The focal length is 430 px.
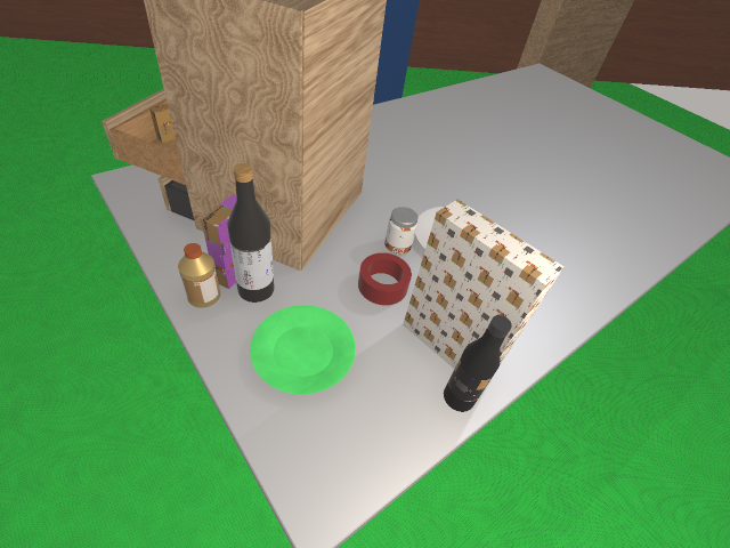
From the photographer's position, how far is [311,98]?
71.0 centimetres

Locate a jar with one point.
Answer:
[400, 230]

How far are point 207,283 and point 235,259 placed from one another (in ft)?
0.248

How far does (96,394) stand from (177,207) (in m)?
1.015

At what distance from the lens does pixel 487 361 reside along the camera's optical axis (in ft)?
2.209

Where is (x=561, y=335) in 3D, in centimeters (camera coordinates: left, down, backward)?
(-42.4, 13.2, -93.3)

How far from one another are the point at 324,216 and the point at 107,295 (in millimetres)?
1428

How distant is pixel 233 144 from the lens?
0.803m

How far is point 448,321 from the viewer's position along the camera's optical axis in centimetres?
78.7

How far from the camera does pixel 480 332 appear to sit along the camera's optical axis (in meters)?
0.740

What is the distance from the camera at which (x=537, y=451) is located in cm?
165.8

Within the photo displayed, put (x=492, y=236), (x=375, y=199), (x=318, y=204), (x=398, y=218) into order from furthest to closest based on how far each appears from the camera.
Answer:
(x=375, y=199)
(x=398, y=218)
(x=318, y=204)
(x=492, y=236)

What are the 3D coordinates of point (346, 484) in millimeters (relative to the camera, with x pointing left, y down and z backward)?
(30, 331, -679)

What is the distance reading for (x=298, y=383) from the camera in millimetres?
776

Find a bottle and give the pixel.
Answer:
[199,276]

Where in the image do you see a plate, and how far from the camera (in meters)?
(302, 349), 0.831 meters

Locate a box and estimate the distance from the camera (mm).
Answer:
(475, 282), 693 mm

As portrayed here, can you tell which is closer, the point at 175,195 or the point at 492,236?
the point at 492,236

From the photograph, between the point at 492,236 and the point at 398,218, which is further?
the point at 398,218

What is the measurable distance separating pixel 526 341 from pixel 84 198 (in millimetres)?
2395

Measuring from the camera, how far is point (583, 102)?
5.836 feet
